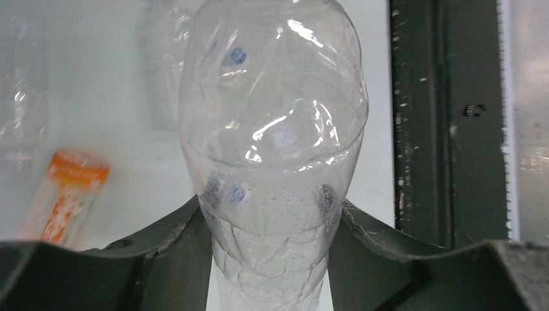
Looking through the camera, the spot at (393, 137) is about 344 millimetres away.
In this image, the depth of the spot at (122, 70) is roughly 405 millimetres.
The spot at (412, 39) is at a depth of 342 millimetres.
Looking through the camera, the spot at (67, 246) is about 374 millimetres away.
